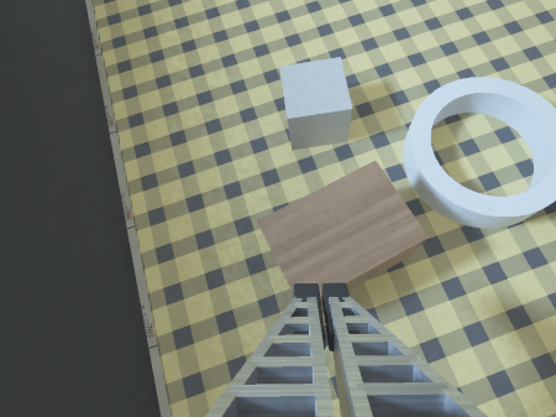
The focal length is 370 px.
In your own frame, how far and which ways do you need to move to touch the roll of tape at 514,113, in mm?
144 right, then 55 up, then 139 forward
In the gripper's frame of reference, is the cube at 316,103 up or down from the jaws' axis, and how much, in mm?
63 up
So if I just push forward from here, do I pass within 28 mm of the block at 344,230? Write 1 for yes and 0 for no.
1
In which direction and by how much should the end effector translate sideways to align with the spot at 320,250, in mm?
4 right
